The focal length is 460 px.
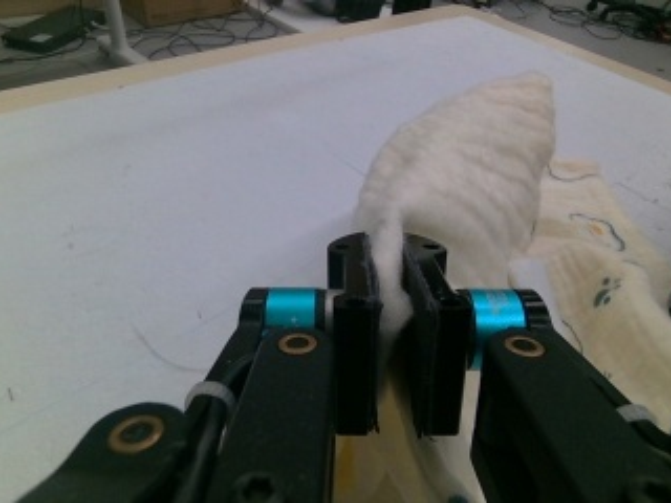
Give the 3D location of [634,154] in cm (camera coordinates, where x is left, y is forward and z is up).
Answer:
(-21.1, 31.7, 6.9)

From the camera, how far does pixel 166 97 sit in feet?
1.007

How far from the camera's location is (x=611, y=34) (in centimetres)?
270.4

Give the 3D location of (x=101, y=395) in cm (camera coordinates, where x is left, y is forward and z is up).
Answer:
(8.0, 15.5, -4.9)

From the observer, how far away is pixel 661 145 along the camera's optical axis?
332 mm

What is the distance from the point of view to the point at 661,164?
12.26 inches

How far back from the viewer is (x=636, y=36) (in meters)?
2.733

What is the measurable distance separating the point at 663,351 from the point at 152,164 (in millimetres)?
254

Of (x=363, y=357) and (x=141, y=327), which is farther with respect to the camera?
(x=141, y=327)

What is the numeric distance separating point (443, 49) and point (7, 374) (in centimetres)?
41.7

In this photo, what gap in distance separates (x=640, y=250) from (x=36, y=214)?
302 mm

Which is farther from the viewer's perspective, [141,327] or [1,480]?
[141,327]

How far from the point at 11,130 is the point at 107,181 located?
7.9 cm

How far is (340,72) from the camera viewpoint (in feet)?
1.192

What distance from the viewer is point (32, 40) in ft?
5.691

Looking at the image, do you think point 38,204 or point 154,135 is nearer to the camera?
point 38,204

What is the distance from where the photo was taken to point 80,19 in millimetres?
1885

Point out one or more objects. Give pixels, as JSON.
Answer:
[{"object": "cloth", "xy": [464, 198]}]
